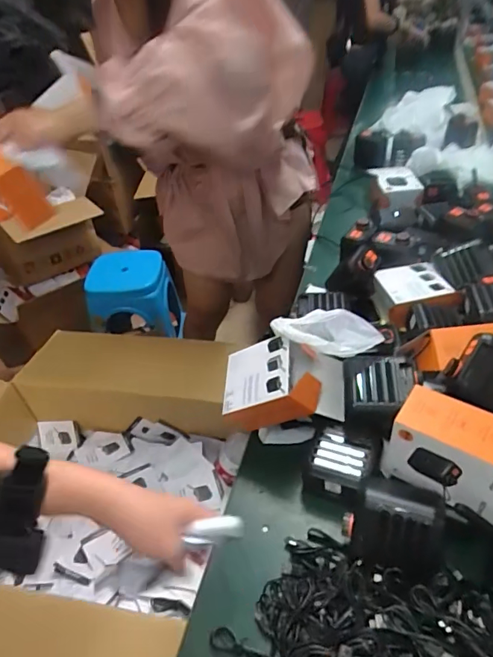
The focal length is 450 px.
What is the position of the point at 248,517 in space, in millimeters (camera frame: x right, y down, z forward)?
(3, 243, 581)

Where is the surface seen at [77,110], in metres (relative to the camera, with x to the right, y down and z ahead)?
(-0.235, -0.303, 0.627)

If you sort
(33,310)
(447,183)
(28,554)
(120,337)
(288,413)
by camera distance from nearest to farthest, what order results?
(28,554), (288,413), (120,337), (447,183), (33,310)

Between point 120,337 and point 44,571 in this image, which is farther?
point 120,337

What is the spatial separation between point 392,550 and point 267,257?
0.804 meters

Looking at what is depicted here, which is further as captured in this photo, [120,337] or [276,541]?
[120,337]

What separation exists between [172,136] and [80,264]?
137.6 cm

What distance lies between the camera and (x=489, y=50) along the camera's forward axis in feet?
7.138

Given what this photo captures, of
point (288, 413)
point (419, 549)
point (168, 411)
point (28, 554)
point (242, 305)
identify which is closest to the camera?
point (28, 554)

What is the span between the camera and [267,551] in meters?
0.540

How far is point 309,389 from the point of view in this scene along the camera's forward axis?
1.848 feet

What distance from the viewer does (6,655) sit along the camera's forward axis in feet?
1.603

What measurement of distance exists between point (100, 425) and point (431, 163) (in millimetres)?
1012

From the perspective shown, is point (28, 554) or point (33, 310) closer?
point (28, 554)

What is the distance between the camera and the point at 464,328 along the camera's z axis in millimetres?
646

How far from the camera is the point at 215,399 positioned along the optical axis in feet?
2.594

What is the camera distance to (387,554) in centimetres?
50.3

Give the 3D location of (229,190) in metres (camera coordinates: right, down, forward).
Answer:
(-0.038, -0.307, 1.005)

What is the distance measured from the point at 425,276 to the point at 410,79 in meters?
2.074

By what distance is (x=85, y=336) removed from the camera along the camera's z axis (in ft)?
3.175

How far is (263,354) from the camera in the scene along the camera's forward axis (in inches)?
24.38

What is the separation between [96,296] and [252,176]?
0.903m

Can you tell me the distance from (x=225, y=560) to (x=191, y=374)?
1.173 feet
